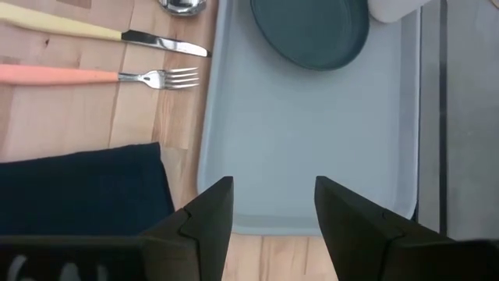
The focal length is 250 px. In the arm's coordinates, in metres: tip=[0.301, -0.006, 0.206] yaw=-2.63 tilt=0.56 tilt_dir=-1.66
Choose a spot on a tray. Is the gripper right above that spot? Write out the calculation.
Tray: at (302, 124)
Spot straight below the gripper: (201, 171)
Offset right in the picture ≈ 0.147 m
Offset up in the picture ≈ 0.068 m
Picture right, in the arm's axes = (cos(yaw), sin(yaw)) = (cos(-2.63), sin(-2.63)) = (-0.872, -0.490)
Picture up, in the arm's axes = (-sin(yaw), cos(yaw)) = (0.490, -0.872)
Move = offset right × picture right + offset up × picture up = 0.147 × (-0.872, -0.490) + 0.068 × (0.490, -0.872) = (-0.095, -0.131) m
New position = tip + move = (0.301, -0.006) + (-0.095, -0.131) = (0.206, -0.137) m
Distance to move = √((-0.095)² + (-0.131)²) = 0.162 m
Lined up (within 0.02 m)? 0.162 ≥ 0.02, so no
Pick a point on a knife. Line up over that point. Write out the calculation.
Knife: at (28, 19)
Spot straight below the gripper: (201, 171)
Offset right in the picture ≈ -0.181 m
Offset up in the picture ≈ 0.157 m
Picture right, in the arm's axes = (cos(yaw), sin(yaw)) = (cos(-2.63), sin(-2.63)) = (-0.872, -0.490)
Picture up, in the arm's axes = (-sin(yaw), cos(yaw)) = (0.490, -0.872)
Move = offset right × picture right + offset up × picture up = -0.181 × (-0.872, -0.490) + 0.157 × (0.490, -0.872) = (0.235, -0.048) m
New position = tip + move = (0.301, -0.006) + (0.235, -0.048) = (0.536, -0.054) m
Distance to move = √(0.235² + (-0.048)²) = 0.240 m
Lined up before moving (within 0.02 m)? 0.240 ≥ 0.02, so no
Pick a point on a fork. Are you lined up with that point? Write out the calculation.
Fork: at (174, 79)
Spot straight below the gripper: (201, 171)
Offset right in the picture ≈ -0.034 m
Offset up in the picture ≈ 0.113 m
Picture right, in the arm's axes = (cos(yaw), sin(yaw)) = (cos(-2.63), sin(-2.63)) = (-0.872, -0.490)
Picture up, in the arm's axes = (-sin(yaw), cos(yaw)) = (0.490, -0.872)
Move = offset right × picture right + offset up × picture up = -0.034 × (-0.872, -0.490) + 0.113 × (0.490, -0.872) = (0.085, -0.082) m
New position = tip + move = (0.301, -0.006) + (0.085, -0.082) = (0.386, -0.088) m
Distance to move = √(0.085² + (-0.082)²) = 0.118 m
Lined up (within 0.02 m)? 0.118 ≥ 0.02, so no
